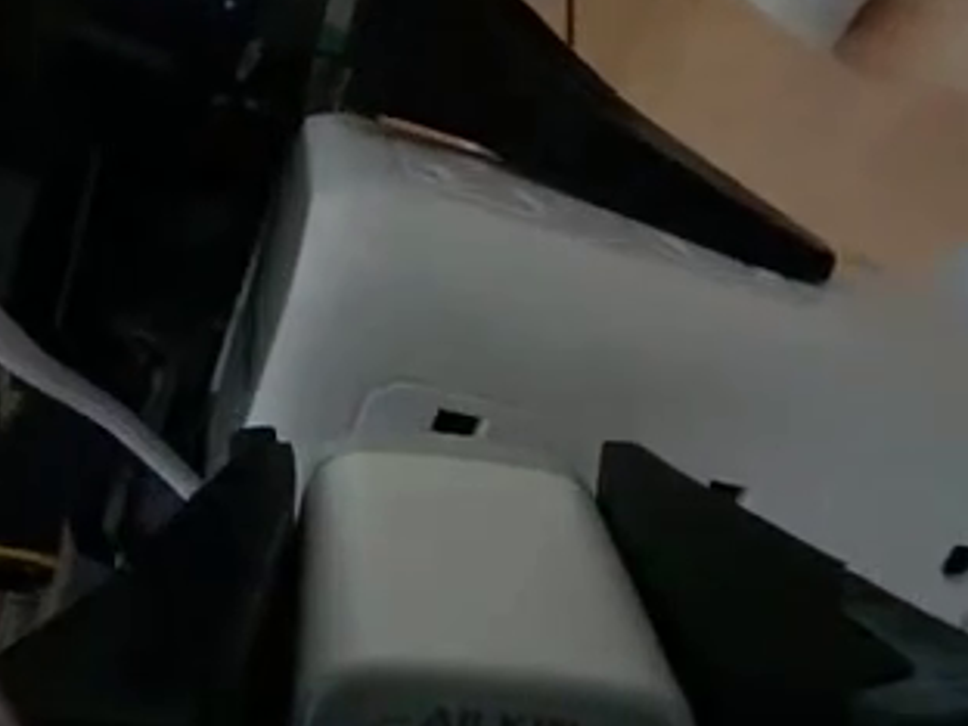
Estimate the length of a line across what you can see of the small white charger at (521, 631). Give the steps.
Real size ≈ 2.5 cm
Opposite edges: (299, 631), (649, 631)
Apparent size = 649 - 299 = 350 px
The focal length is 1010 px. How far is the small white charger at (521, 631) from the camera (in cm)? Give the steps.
Depth = focal length * real size / apparent size = 1010 * 2.5 / 350 = 7.2 cm
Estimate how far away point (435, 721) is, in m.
0.07
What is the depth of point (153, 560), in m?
0.08
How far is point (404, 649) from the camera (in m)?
0.07
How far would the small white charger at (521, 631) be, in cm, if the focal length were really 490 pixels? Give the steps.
Depth = focal length * real size / apparent size = 490 * 2.5 / 350 = 3.5 cm
